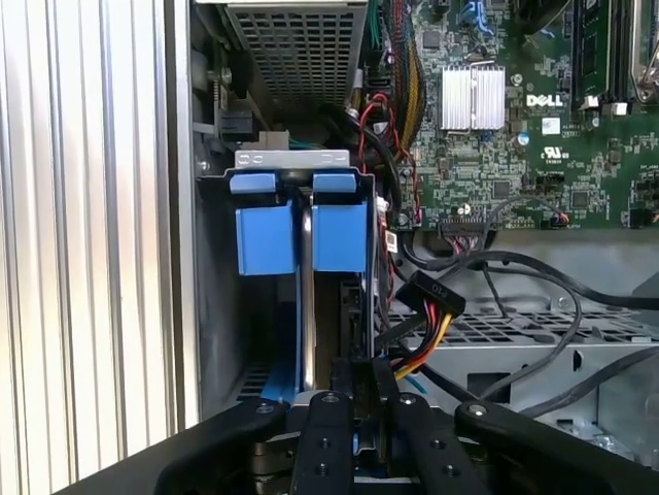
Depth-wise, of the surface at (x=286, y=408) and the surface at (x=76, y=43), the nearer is the surface at (x=286, y=408).
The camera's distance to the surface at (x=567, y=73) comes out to 28.7 centimetres.
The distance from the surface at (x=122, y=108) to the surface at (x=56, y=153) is 6.3 centimetres.
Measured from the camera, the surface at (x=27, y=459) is 33.2 centimetres away.
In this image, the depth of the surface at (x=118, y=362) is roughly 32.8 centimetres.
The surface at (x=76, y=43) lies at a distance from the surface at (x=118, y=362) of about 25.0 centimetres.
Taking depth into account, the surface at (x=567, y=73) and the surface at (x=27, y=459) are 51.6 centimetres apart.
